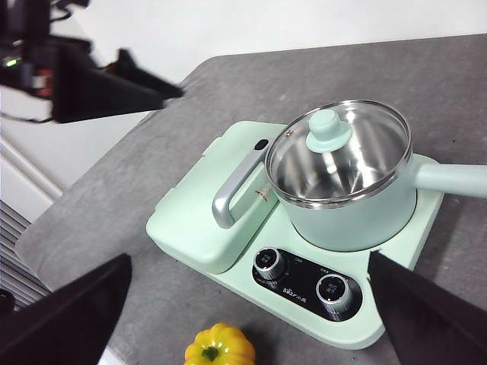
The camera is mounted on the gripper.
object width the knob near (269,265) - 1.3 inches
